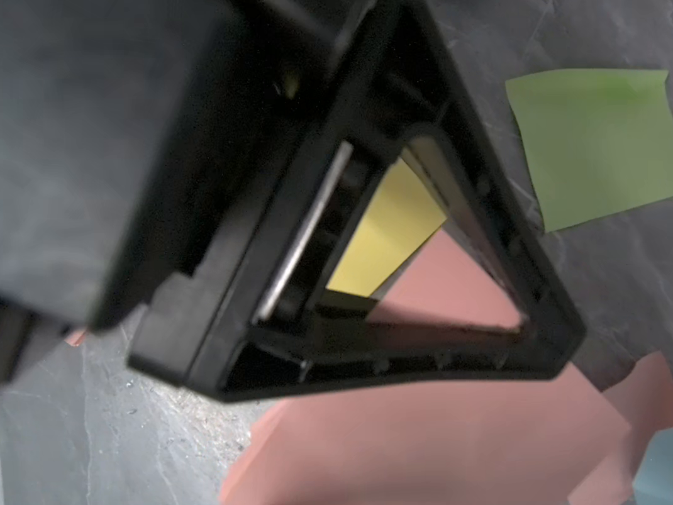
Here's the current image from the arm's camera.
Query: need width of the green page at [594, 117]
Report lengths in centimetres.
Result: 7.3 cm
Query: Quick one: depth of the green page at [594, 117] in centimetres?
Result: 20.9 cm
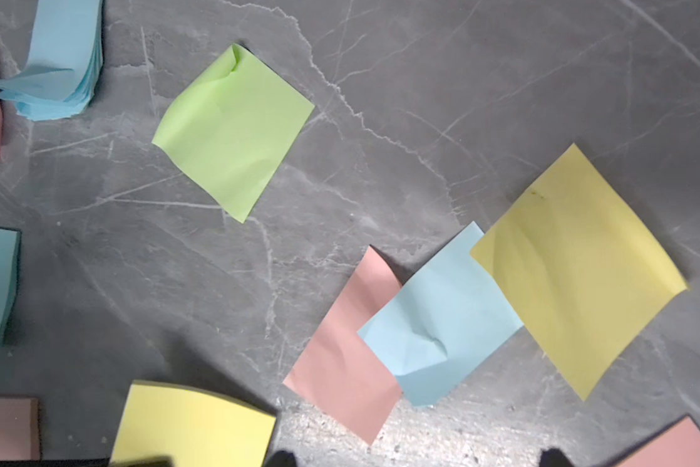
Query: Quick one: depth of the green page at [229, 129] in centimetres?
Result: 23.8 cm
